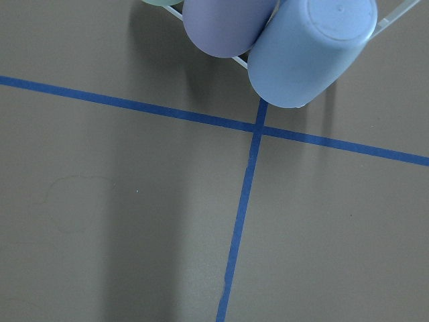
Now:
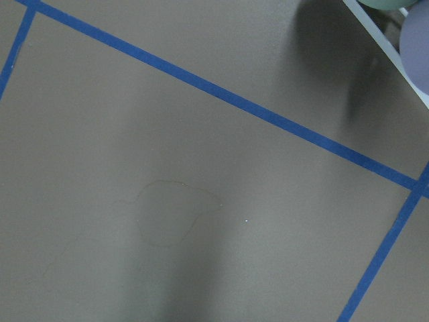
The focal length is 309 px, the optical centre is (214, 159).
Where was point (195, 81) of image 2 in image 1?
[67, 92]
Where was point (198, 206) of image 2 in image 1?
[96, 190]
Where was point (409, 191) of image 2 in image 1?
[252, 133]
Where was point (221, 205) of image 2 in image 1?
[114, 184]
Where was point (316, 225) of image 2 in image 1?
[191, 179]
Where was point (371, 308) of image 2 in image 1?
[252, 232]
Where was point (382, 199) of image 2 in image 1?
[233, 145]
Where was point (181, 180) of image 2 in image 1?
[77, 173]
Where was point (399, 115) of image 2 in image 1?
[226, 79]
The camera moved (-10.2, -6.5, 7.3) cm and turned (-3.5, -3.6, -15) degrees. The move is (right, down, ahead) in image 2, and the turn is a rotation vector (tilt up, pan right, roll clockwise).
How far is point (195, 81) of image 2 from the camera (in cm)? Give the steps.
Match in image 1: (67, 92)
Lens distortion: small
With the camera's turn undone = (67, 92) rotated by (3.5, 3.6, 15) degrees = (112, 41)
Disparity in x = 112 - 195 = -83 px
Pixels from centre = 112 - 214 = -102 px
Depth = (focal length * move right - pixels from centre * move ahead) / disparity = (309 * (-10.2) - (-102) * 7.3) / (-83) = (-3151.8 - (-744.6)) / (-83) = -2407.2 / (-83) = 29.0 cm
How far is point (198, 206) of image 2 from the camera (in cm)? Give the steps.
Match in image 1: (96, 190)
Lens distortion: small
With the camera's turn undone = (96, 190) rotated by (3.5, 3.6, 15) degrees = (116, 142)
Disparity in x = 116 - 198 = -82 px
Pixels from centre = 116 - 214 = -98 px
Depth = (focal length * move right - pixels from centre * move ahead) / disparity = (309 * (-10.2) - (-98) * 7.3) / (-82) = (-3151.8 - (-715.4)) / (-82) = -2436.4 / (-82) = 29.7 cm
